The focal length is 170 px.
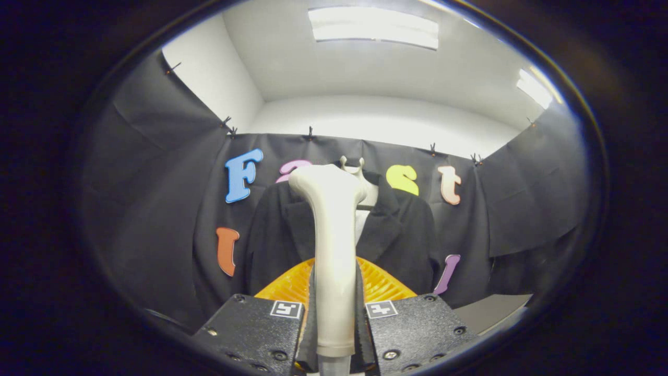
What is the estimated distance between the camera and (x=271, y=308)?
56 millimetres

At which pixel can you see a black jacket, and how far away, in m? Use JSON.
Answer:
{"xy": [402, 235], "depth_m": 0.313}

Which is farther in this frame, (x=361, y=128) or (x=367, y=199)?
(x=361, y=128)

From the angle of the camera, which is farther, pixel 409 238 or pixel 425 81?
pixel 425 81

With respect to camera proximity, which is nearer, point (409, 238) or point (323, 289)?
point (323, 289)

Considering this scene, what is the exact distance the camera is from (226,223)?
74.9cm

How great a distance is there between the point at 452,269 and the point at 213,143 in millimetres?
1637

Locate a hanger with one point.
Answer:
(368, 194)

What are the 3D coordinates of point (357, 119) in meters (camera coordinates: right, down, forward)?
(0.156, -0.704, 1.273)

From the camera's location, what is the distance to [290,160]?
35.66 inches

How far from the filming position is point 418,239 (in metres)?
0.311

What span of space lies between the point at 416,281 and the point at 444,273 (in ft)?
2.252

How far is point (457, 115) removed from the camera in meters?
1.241

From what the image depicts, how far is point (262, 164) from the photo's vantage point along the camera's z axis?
857 millimetres

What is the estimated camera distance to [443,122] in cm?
118.4

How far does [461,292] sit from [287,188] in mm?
1132

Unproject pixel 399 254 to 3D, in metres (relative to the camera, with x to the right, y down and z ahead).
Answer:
(0.115, 0.129, 0.292)

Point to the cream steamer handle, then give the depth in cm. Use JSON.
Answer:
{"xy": [332, 250], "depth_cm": 11.2}

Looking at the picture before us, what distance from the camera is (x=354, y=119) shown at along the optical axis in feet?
4.193

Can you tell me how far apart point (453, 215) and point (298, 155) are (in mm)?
967
